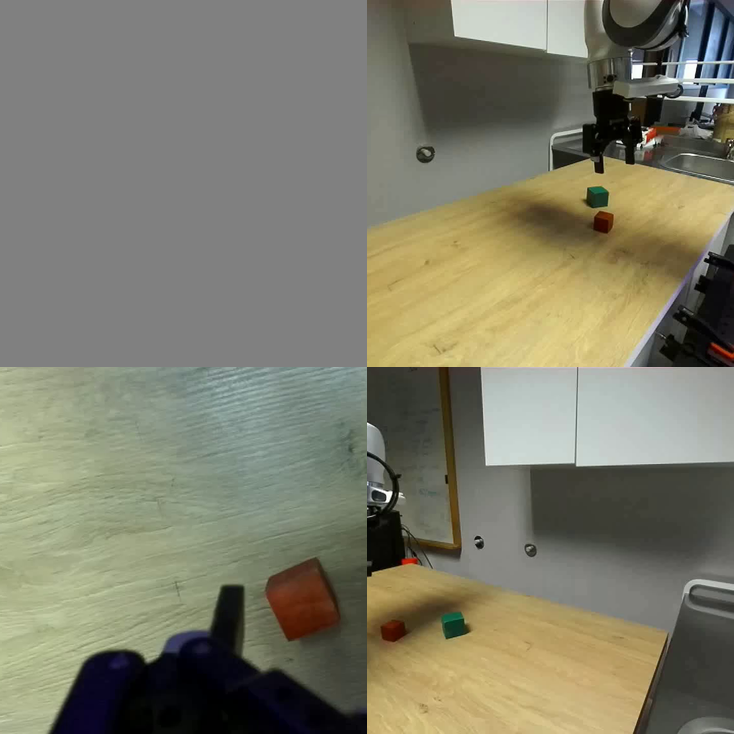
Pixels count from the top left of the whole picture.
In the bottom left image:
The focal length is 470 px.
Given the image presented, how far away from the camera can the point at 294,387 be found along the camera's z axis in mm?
315

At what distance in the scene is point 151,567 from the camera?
1.193 ft

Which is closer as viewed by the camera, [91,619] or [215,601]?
[215,601]

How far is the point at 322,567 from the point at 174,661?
23.1cm

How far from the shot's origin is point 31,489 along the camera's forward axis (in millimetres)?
376

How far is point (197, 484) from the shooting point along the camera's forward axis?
344 mm

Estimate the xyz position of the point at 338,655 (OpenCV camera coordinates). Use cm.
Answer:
(11.7, 8.0, 33.9)

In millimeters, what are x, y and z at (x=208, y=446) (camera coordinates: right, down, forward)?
(18, -73, 337)

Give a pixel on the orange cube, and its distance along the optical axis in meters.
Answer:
[303, 603], 0.293 meters

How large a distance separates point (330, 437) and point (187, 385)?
0.10 metres

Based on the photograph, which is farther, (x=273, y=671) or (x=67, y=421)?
(x=67, y=421)

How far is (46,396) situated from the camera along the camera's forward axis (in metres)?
0.36

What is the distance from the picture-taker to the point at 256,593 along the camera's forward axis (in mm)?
346

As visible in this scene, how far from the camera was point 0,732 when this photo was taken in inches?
16.72

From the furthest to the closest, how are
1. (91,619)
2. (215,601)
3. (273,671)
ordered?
(91,619) → (215,601) → (273,671)

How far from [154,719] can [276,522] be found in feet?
0.78

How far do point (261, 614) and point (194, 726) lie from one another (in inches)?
9.28

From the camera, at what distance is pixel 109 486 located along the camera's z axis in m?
0.36
